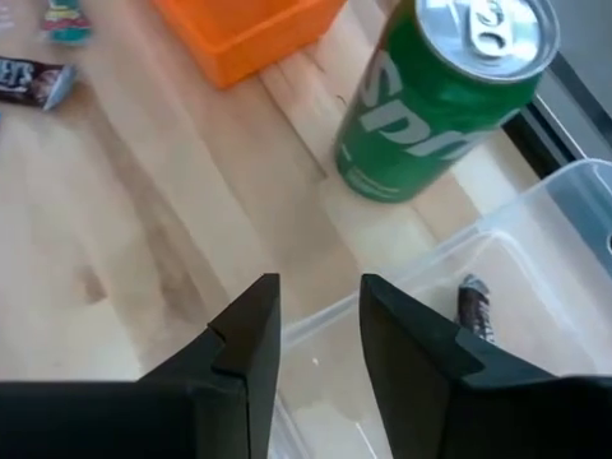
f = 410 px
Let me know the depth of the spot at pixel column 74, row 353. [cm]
Estimated at 21.0 centimetres.
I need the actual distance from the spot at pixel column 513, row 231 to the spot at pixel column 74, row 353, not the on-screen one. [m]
About 0.264 metres.
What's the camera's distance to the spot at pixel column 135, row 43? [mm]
Around 266 millimetres.
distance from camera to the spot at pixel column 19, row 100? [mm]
237 millimetres from the camera.
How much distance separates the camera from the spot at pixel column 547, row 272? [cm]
26.2 centimetres or so.
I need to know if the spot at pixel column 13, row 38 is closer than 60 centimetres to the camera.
Yes
